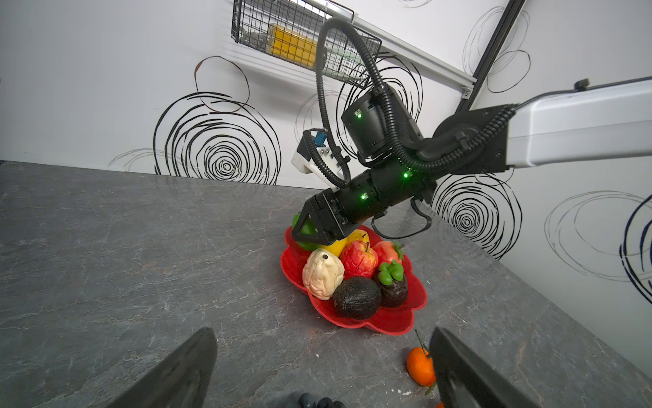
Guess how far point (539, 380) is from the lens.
Around 36 centimeters.
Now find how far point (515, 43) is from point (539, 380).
Somewhere around 86 centimeters.
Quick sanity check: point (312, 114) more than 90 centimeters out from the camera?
No
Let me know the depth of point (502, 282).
58 centimeters from the camera.
